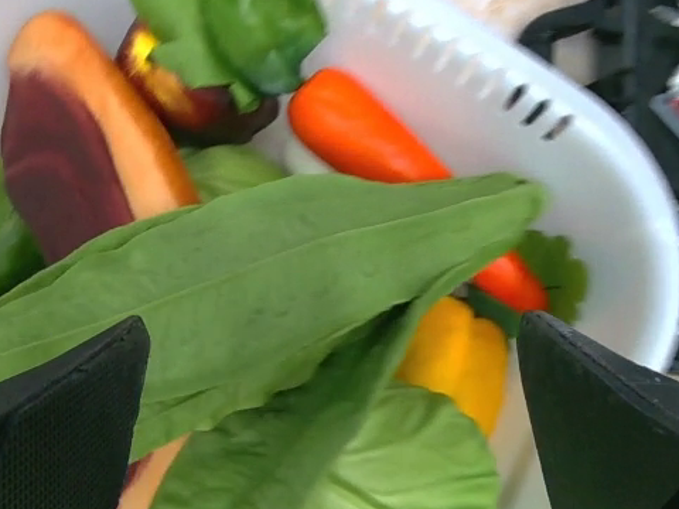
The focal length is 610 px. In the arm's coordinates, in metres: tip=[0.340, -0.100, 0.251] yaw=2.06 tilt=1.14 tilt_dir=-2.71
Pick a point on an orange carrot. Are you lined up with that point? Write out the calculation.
Orange carrot: pixel (345, 126)
Spot straight below the gripper: (311, 354)
Offset right in the image ≈ 0.021 m
Offset up in the image ≈ 0.116 m
Image right, in the arm's axes = (cos(yaw), sin(yaw)) = (cos(2.06), sin(2.06)) = (-0.470, 0.883)
Image up, in the arm's axes = (-sin(yaw), cos(yaw)) = (-0.883, -0.470)
Move = offset right × image right + offset up × image up = 0.021 × (-0.470, 0.883) + 0.116 × (-0.883, -0.470) = (-0.112, -0.036) m
Goal = tip + move = (0.340, -0.100) + (-0.112, -0.036) = (0.228, -0.136) m
Distance to move = √((-0.112)² + (-0.036)²) = 0.118 m
Lined up (within 0.02 m)? 0.118 ≥ 0.02, so no
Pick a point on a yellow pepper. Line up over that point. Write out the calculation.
Yellow pepper: pixel (453, 364)
Spot straight below the gripper: (311, 354)
Offset right in the image ≈ 0.080 m
Offset up in the image ≈ 0.004 m
Image right, in the arm's axes = (cos(yaw), sin(yaw)) = (cos(2.06), sin(2.06)) = (-0.470, 0.883)
Image up, in the arm's axes = (-sin(yaw), cos(yaw)) = (-0.883, -0.470)
Move = offset right × image right + offset up × image up = 0.080 × (-0.470, 0.883) + 0.004 × (-0.883, -0.470) = (-0.041, 0.069) m
Goal = tip + move = (0.340, -0.100) + (-0.041, 0.069) = (0.299, -0.031) m
Distance to move = √((-0.041)² + 0.069²) = 0.080 m
Lined up before the move (within 0.02 m)? 0.080 ≥ 0.02, so no
